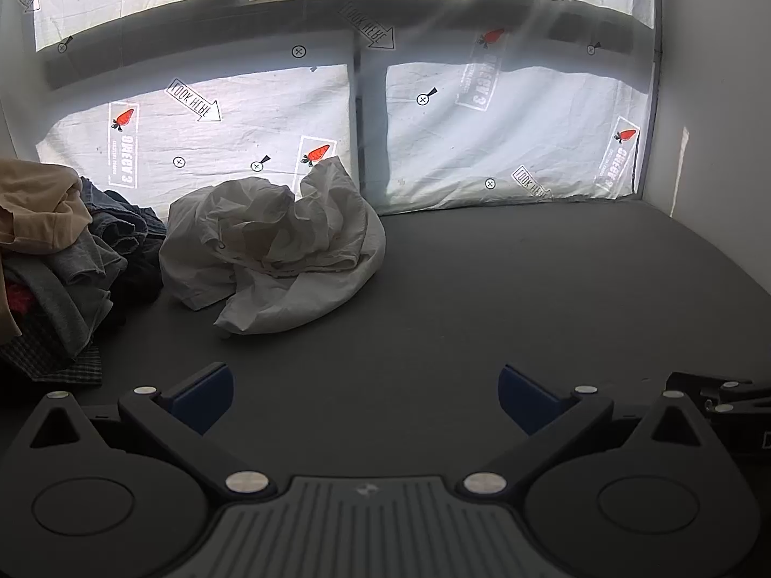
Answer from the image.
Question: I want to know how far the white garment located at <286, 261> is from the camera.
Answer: 69.5 cm.

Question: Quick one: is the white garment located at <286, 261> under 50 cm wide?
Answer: Yes.

